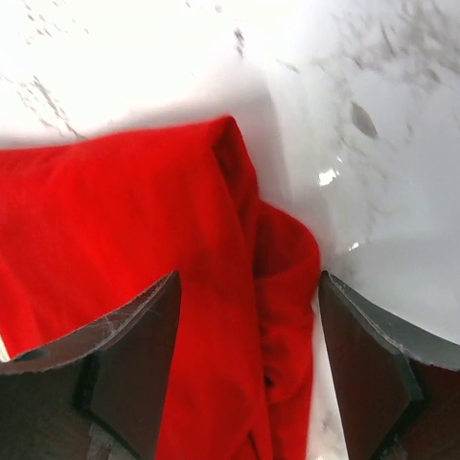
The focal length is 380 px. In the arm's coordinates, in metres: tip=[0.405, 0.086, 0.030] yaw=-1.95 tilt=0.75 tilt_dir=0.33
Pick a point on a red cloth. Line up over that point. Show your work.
Red cloth: pixel (69, 229)
Going straight down, the gripper lands at: (253, 280)
Offset right in the picture ≈ -0.116 m
Offset up in the picture ≈ 0.003 m
Picture right, in the arm's axes = (cos(yaw), sin(yaw)) = (cos(-1.95), sin(-1.95)) = (-0.370, -0.929)
Picture up, in the arm's axes = (-sin(yaw), cos(yaw)) = (0.929, -0.370)
Move = offset right * picture right + offset up * picture up = -0.116 * (-0.370, -0.929) + 0.003 * (0.929, -0.370) = (0.046, 0.107) m
New position = tip + move = (0.405, 0.086) + (0.046, 0.107) = (0.451, 0.193) m
Distance to move = sqrt(0.046^2 + 0.107^2) = 0.116 m
Lined up before the move (within 0.02 m)? 0.116 >= 0.02, so no
